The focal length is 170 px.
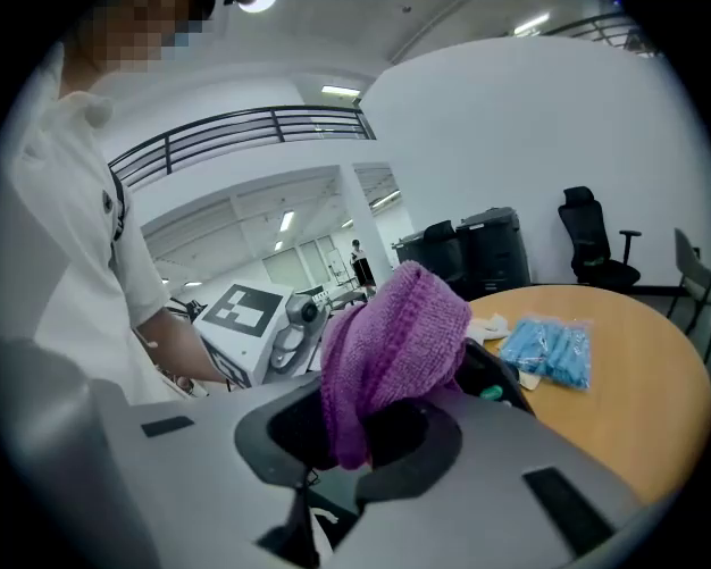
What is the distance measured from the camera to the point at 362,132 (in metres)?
2.482

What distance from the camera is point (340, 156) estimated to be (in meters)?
2.125

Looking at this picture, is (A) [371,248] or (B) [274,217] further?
(B) [274,217]

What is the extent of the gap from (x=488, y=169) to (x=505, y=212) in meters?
0.750

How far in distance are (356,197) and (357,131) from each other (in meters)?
1.501

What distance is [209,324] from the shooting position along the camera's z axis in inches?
4.75

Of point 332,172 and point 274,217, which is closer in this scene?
point 332,172

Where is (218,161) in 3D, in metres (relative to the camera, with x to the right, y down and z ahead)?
(-1.588, -1.441, 1.416)

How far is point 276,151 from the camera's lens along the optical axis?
5.698 ft

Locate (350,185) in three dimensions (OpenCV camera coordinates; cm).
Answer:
(-6.9, -138.5, 220.6)

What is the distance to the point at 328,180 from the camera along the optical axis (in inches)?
116.99

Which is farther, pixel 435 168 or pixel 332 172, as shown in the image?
pixel 332 172

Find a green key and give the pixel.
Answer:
(490, 391)

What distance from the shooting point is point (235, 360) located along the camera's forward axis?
0.352 feet

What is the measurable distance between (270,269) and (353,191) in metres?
3.973

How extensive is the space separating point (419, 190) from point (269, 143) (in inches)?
89.05

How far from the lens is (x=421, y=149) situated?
6.324 feet

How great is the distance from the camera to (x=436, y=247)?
5.367ft
